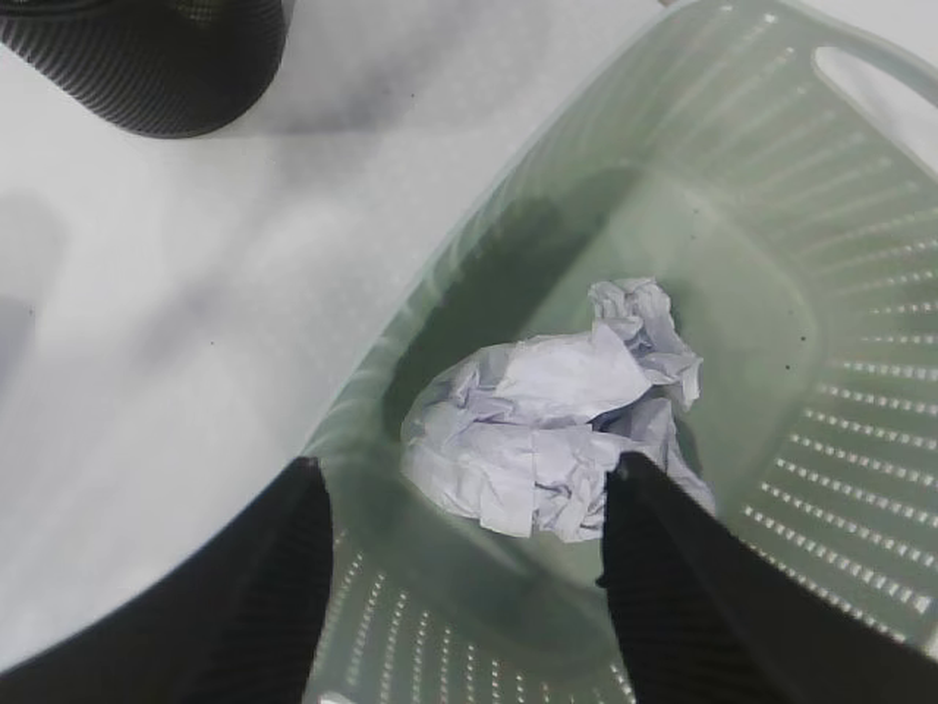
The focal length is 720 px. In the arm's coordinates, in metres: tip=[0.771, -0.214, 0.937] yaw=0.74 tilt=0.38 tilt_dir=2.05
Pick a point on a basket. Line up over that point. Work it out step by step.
Basket: at (821, 354)
Spot straight below the gripper: (418, 372)
Offset right in the picture ≈ 0.153 m
Offset up in the picture ≈ 0.004 m
Picture right, in the arm's axes = (cos(yaw), sin(yaw)) = (cos(0.74), sin(0.74)) = (0.738, 0.674)
Picture up, in the arm's axes = (-sin(yaw), cos(yaw)) = (-0.674, 0.738)
Move = offset right × picture right + offset up × picture up = 0.153 × (0.738, 0.674) + 0.004 × (-0.674, 0.738) = (0.110, 0.106) m
Target = tip + move = (0.771, -0.214) + (0.110, 0.106) = (0.881, -0.108) m
Distance to move = √(0.110² + 0.106²) = 0.153 m
Lined up before moving (within 0.02 m)? 0.153 ≥ 0.02, so no
